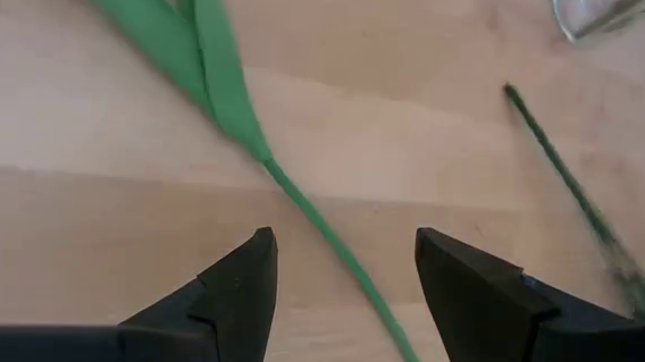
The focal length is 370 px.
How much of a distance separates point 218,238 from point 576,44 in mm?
215

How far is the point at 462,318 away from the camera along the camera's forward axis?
0.080 meters

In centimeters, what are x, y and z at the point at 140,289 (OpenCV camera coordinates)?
(-6.1, 3.7, 12.0)

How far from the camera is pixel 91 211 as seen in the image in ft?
0.373

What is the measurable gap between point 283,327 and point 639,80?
25.7 cm

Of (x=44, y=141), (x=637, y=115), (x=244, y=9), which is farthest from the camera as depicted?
(x=637, y=115)

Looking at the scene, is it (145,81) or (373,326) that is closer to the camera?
(145,81)

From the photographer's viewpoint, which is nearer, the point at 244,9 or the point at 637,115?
the point at 244,9

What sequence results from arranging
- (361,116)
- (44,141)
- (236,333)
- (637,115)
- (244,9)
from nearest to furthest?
1. (236,333)
2. (44,141)
3. (244,9)
4. (361,116)
5. (637,115)

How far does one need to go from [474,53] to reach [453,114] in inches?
1.24

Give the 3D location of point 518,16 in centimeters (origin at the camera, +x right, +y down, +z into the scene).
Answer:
(9.8, -8.3, 18.8)

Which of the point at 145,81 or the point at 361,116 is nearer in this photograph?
the point at 145,81

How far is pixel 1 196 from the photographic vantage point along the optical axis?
0.341 ft

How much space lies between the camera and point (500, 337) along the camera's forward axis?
0.067m

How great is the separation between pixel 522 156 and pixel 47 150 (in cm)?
20.5

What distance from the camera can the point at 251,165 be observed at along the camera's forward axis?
5.30 inches

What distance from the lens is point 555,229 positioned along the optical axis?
0.204 m

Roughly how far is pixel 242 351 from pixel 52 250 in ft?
0.258

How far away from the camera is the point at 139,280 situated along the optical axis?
120mm

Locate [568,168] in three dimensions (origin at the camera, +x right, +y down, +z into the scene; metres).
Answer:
(0.136, -0.007, 0.207)

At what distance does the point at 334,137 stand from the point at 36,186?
102 millimetres

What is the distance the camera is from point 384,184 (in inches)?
6.23

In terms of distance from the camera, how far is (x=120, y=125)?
11.7cm
